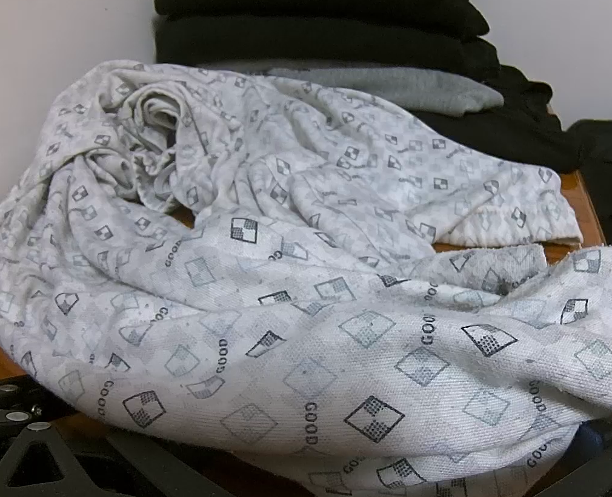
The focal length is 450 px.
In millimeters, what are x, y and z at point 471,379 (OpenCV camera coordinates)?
(33, 26, 84)

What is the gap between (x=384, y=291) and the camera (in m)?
0.126

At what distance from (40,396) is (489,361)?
0.124 metres

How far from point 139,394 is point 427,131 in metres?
0.274

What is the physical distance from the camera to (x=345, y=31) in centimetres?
37.1

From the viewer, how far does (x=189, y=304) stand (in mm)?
138

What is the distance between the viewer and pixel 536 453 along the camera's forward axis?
7.7 centimetres

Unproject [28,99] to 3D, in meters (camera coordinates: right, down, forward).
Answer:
(-0.243, -0.131, 0.324)

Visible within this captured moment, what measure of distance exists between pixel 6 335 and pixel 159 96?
0.227 m

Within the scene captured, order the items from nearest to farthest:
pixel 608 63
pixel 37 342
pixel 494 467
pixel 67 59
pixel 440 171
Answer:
1. pixel 494 467
2. pixel 37 342
3. pixel 440 171
4. pixel 67 59
5. pixel 608 63

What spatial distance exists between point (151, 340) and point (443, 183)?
204 mm

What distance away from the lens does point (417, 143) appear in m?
0.302

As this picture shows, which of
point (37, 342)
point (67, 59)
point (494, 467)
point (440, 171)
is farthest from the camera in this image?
point (67, 59)

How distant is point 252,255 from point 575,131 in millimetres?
546

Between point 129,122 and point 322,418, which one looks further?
point 129,122

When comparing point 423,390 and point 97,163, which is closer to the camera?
point 423,390

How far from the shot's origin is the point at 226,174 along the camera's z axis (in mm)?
261

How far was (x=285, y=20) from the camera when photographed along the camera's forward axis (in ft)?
1.251

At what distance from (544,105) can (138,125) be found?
38.8 cm

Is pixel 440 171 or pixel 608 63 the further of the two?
pixel 608 63

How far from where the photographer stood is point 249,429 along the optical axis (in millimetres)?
93

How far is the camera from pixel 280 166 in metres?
0.254

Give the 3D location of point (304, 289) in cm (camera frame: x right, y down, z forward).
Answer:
(0.0, 1.2, 13.0)
